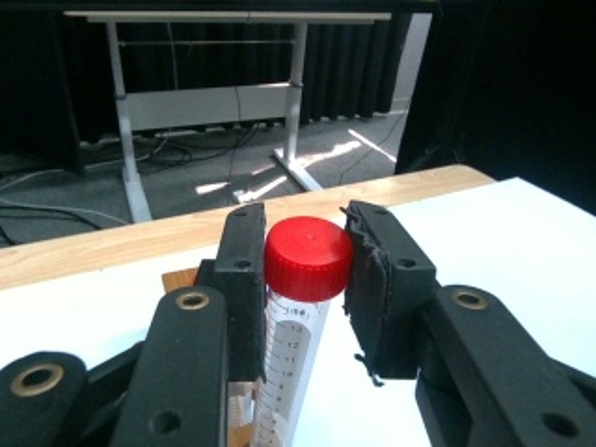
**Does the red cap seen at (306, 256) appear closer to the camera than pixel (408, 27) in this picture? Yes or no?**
Yes.

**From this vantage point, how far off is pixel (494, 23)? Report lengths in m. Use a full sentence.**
Seen from the camera, pixel (494, 23) lies at a depth of 1.324 m.

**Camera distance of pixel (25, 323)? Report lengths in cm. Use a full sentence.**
The camera is separated from pixel (25, 323) by 31.3 cm.

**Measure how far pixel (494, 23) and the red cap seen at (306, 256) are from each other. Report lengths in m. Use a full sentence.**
The Euclidean distance from pixel (494, 23) to the red cap seen at (306, 256) measures 1.525 m.

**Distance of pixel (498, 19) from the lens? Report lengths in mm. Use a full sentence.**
The camera is separated from pixel (498, 19) by 1305 mm.

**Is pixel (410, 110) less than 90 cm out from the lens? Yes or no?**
No.

